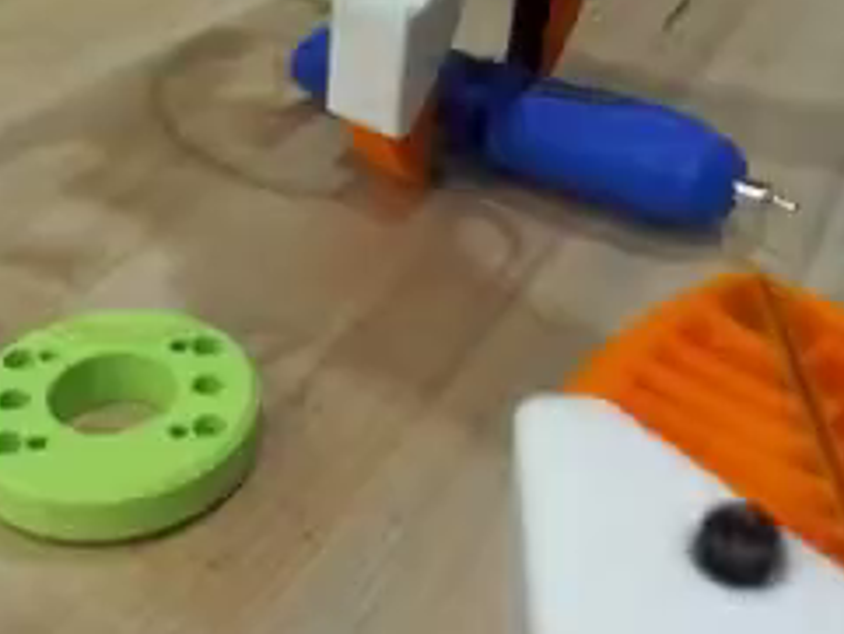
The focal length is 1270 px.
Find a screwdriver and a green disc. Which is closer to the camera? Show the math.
Screwdriver: at (632, 155), depth ~ 49.4 cm
Green disc: at (89, 485), depth ~ 35.5 cm
Depths: 35.5 < 49.4
Answer: green disc
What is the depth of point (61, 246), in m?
0.483
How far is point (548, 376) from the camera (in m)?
0.436
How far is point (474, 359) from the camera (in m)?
0.441
